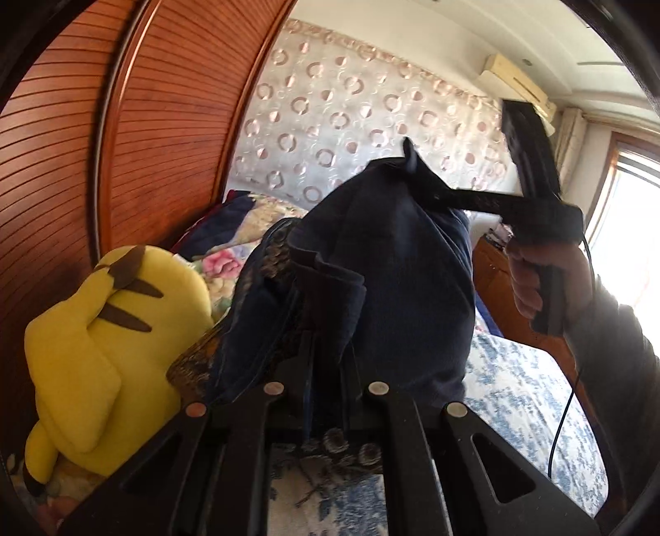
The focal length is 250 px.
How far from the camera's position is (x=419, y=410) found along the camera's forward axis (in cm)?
6.8

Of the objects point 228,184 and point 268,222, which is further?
point 228,184

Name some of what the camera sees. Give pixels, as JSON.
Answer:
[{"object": "navy fleece garment", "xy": [396, 264]}, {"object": "yellow plush toy", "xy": [107, 342]}]

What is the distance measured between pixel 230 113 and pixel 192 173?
0.296 metres

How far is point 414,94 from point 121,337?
2127mm

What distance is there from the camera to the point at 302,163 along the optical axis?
1.799 metres

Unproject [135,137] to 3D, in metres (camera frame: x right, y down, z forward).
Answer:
(-0.412, -0.293, 0.366)

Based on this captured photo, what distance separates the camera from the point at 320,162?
179.8cm

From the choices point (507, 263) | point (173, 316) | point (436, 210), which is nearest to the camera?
point (436, 210)

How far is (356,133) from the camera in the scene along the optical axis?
168.0cm

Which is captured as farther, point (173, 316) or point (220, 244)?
point (220, 244)

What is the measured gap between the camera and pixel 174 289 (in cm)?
31.0

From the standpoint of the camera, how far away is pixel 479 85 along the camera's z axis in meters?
1.358

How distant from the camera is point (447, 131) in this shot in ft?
5.305

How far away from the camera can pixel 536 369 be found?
32.5cm

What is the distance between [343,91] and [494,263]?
182.5 centimetres

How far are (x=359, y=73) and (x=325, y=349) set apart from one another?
2.036 meters

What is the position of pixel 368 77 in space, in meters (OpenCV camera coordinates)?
(0.300, -1.459, 1.446)
